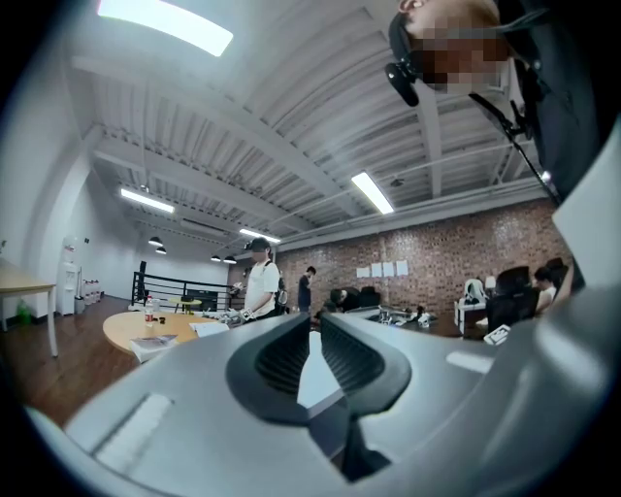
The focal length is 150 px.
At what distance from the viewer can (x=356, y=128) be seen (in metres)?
1.448

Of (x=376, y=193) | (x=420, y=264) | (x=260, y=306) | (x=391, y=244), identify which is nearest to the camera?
(x=260, y=306)

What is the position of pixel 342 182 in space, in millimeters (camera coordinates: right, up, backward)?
(541, 1075, -2438)

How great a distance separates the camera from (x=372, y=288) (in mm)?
2803

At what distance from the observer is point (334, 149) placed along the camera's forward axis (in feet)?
5.830

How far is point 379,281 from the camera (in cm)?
283.9

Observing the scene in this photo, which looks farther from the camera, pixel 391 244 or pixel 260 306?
pixel 391 244

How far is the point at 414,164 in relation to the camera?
1836mm

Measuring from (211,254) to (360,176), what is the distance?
4.879 meters

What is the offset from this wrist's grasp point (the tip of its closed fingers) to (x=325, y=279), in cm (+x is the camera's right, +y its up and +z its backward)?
(36.4, -87.8, -361.4)

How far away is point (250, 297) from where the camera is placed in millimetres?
1349

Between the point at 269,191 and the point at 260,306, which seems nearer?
the point at 260,306

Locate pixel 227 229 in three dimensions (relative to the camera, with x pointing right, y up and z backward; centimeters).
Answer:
(-248.5, 40.5, -401.4)

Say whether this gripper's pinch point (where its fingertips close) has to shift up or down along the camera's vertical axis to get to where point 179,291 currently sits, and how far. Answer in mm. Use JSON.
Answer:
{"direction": "down", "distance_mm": 1497}

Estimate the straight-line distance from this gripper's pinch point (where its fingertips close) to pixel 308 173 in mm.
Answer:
2054

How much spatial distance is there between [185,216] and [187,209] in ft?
0.702

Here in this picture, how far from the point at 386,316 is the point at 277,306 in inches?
43.20

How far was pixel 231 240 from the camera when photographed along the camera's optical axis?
4524mm

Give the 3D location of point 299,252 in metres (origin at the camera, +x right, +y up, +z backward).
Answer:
(-0.373, -0.305, -4.594)

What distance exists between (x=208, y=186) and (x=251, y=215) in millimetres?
1574

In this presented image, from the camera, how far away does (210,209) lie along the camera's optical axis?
333.1cm

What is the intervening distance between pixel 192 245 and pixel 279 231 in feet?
9.723

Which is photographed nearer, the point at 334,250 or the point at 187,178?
the point at 187,178

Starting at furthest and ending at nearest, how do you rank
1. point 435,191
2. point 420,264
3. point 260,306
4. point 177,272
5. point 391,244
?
point 177,272
point 391,244
point 420,264
point 435,191
point 260,306

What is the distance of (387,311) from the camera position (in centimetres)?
127.0

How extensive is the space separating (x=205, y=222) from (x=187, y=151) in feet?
7.740

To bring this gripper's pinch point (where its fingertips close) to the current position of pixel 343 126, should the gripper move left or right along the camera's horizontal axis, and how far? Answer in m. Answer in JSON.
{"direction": "right", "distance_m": 0.366}
